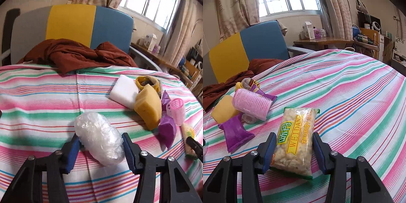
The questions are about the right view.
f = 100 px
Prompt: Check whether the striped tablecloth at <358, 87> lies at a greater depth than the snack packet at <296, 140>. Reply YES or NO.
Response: YES

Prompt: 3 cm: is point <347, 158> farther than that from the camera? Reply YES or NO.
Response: YES

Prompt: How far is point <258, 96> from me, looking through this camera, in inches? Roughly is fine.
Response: That's 6 in.

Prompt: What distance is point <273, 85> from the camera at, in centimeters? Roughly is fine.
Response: 25 cm from the camera.

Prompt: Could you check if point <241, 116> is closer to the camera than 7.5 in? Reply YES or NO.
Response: YES

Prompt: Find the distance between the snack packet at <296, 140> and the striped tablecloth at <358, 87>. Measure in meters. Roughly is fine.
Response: About 0.18 m.

